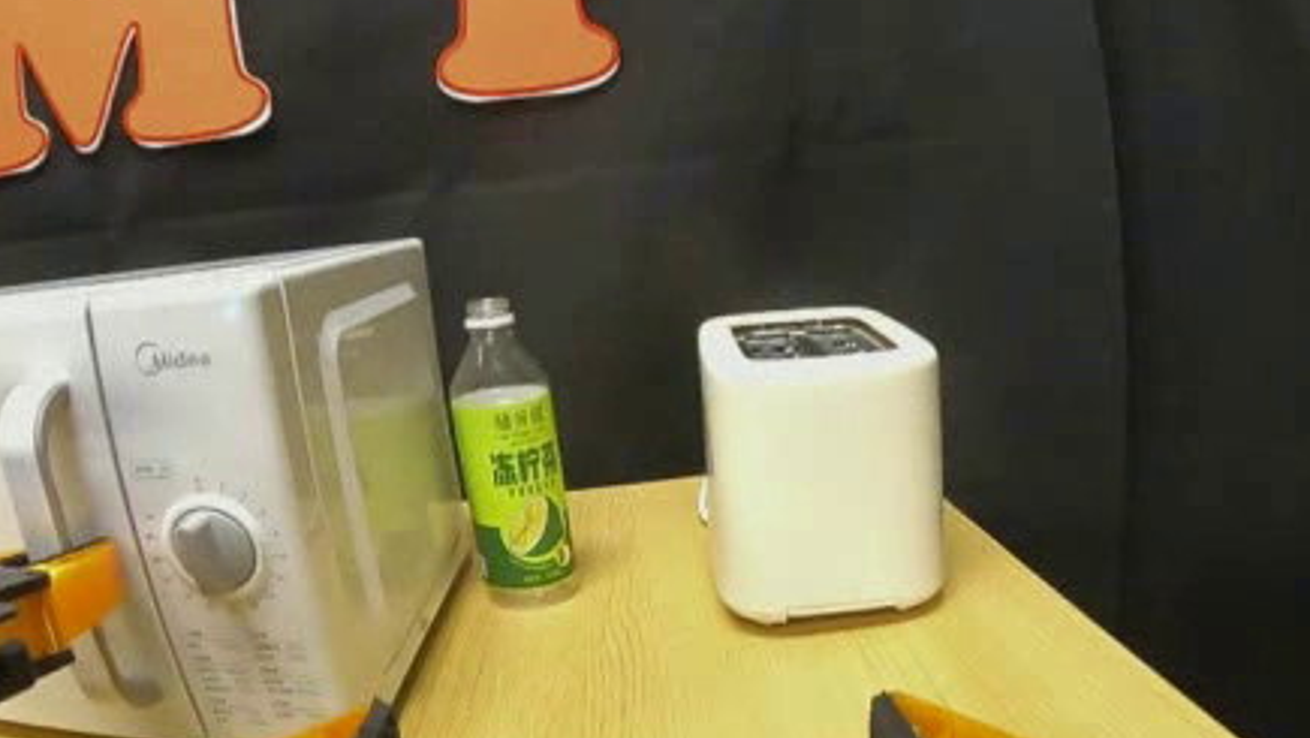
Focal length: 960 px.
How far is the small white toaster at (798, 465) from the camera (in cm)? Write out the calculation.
True size ≈ 12.1 cm
Opposite edges: (705, 467), (939, 462)
Apparent size = √((939 - 705)² + (467 - 462)²) = 234 px
Distance from the camera = focal length · true size / apparent size = 960 · 12.1 / 234 = 49.6 cm
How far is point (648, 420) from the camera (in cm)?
83.8
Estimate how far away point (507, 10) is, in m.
0.789
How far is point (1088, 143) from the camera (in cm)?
81.5
